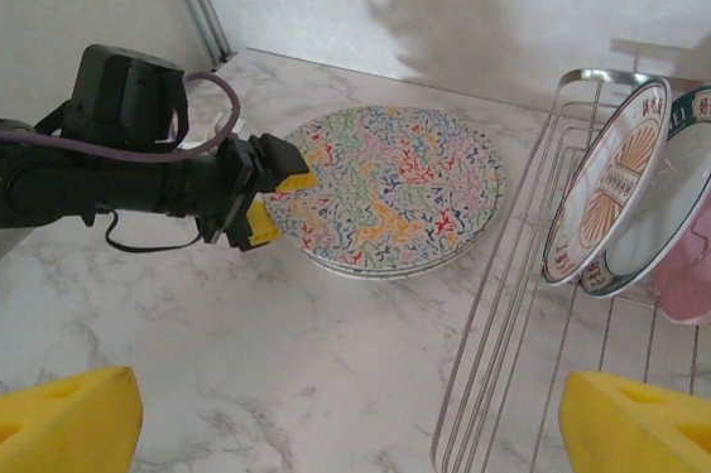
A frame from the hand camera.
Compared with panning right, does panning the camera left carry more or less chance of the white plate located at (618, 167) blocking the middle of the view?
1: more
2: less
2
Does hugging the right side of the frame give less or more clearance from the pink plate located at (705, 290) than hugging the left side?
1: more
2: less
2
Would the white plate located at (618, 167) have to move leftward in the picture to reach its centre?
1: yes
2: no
1
